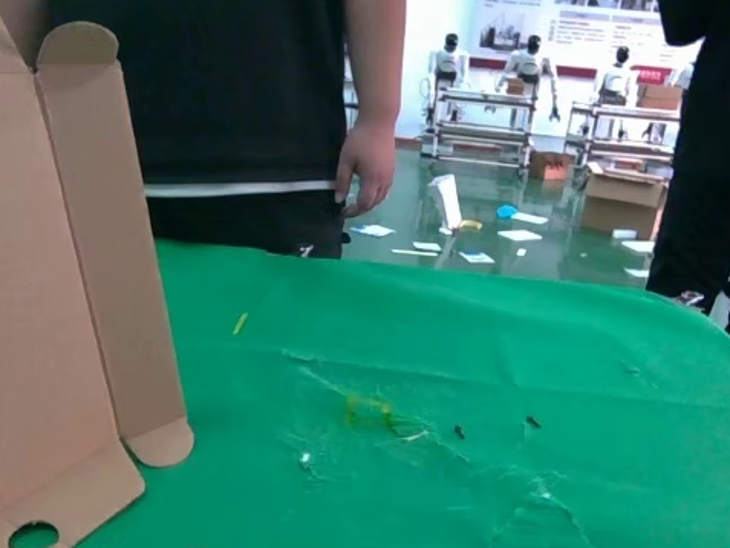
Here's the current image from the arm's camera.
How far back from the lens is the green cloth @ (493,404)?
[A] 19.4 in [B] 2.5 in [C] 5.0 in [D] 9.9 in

[A]

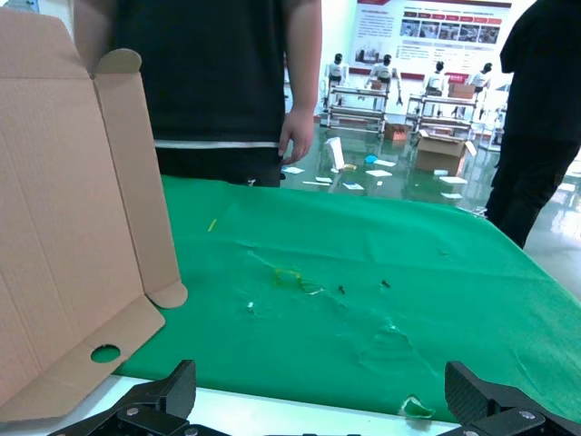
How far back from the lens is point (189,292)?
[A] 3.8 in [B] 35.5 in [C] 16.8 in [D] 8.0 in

[C]

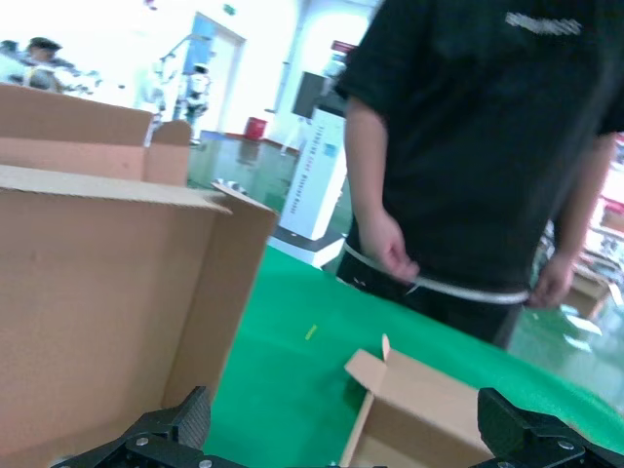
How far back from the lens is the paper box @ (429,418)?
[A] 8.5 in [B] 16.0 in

[B]

